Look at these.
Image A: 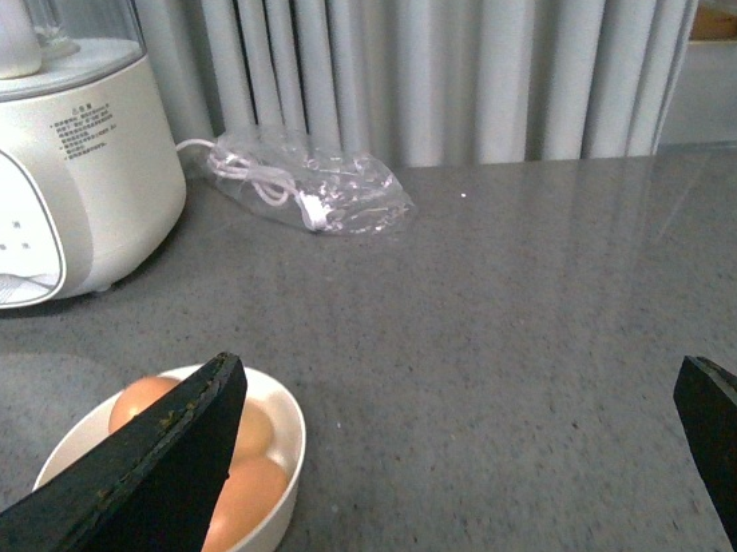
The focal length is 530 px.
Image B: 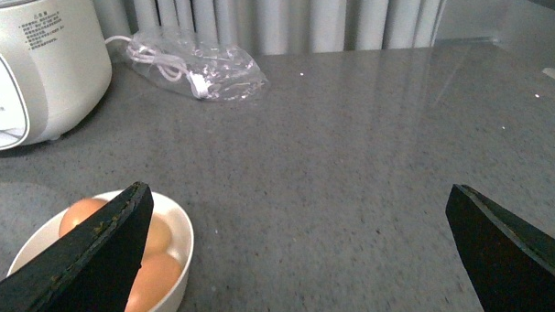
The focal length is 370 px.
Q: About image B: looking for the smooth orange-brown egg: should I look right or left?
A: left
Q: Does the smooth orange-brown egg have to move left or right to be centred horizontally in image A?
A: right
